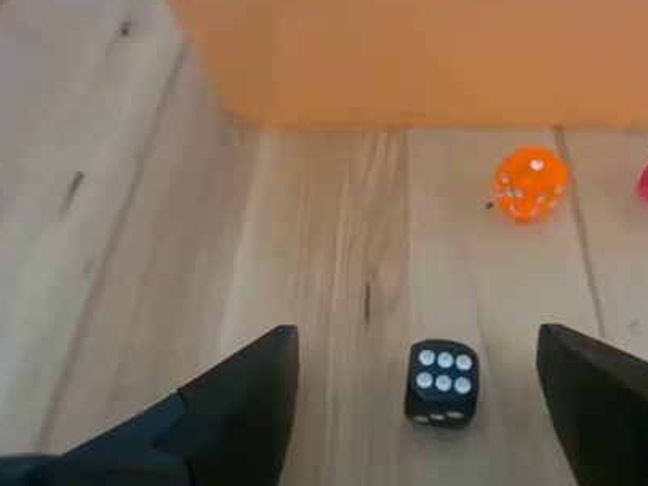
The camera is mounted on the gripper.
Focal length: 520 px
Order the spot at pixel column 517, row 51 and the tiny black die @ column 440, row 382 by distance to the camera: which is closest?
The tiny black die @ column 440, row 382 is nearer.

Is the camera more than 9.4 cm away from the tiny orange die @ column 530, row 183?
yes

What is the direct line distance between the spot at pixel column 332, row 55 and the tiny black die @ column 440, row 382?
Just about 8.5 cm.

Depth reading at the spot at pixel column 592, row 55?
12.7 cm, roughly.

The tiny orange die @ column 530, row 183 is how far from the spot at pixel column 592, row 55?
3.8 cm or so.

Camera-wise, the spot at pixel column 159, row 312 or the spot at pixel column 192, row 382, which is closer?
The spot at pixel column 192, row 382 is closer to the camera.

